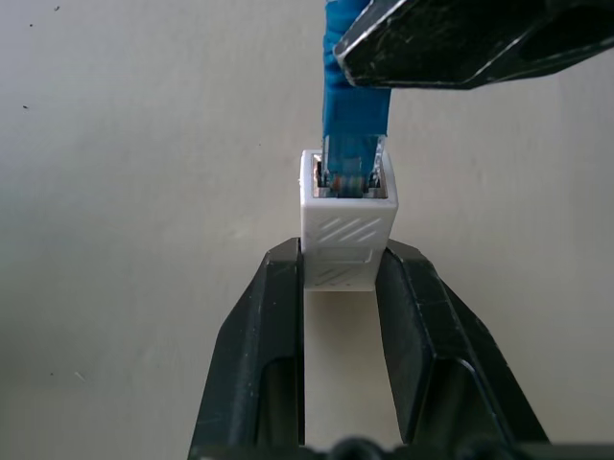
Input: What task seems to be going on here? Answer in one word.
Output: Insertion
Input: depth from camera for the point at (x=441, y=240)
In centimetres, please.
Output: 10.8 cm
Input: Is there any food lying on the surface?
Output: No, there's no food.
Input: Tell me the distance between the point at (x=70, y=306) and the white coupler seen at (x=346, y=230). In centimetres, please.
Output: 7.6 cm
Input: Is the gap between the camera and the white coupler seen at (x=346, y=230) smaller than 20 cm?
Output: yes
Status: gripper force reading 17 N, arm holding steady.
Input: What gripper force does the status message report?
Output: The reported gripper force is 17 N.
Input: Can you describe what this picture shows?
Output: Black gripper fingers hold a small white coupler while a blue cable with a clear plug sits at its opening, above a plain pale surface.
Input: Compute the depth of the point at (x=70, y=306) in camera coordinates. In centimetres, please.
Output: 9.9 cm
